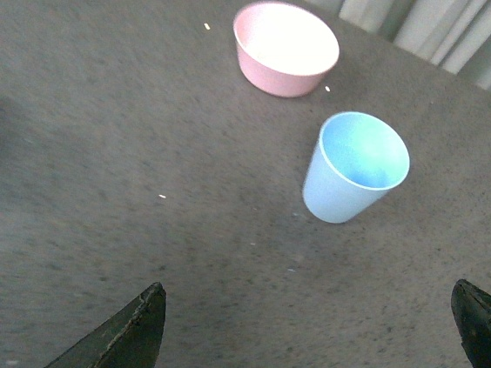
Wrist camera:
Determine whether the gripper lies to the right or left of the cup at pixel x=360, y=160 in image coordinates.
Left

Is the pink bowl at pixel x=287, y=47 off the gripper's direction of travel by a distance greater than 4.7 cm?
No

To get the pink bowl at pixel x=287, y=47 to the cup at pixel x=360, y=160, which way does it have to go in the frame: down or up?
Down

